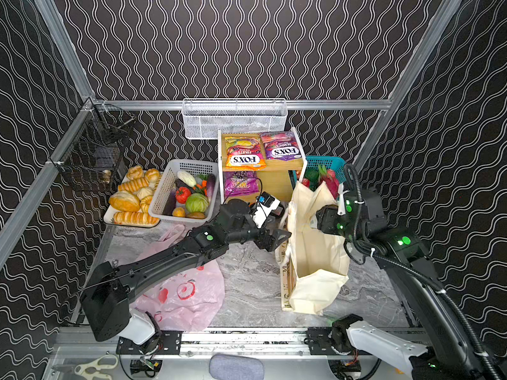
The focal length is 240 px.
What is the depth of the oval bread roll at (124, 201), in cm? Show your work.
Edge pixels: (109, 201), (139, 201)
Actual size ≈ 13.0 cm
Apparent size = 139 − 109 = 30 px
Depth = focal length × actual size / apparent size = 240 × 13.0 / 30 = 104.0 cm
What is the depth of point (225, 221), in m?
0.56
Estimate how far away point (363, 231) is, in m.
0.48
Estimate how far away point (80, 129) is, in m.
0.83
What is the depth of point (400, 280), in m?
0.44
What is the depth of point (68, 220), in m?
0.82
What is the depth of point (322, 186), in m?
0.81
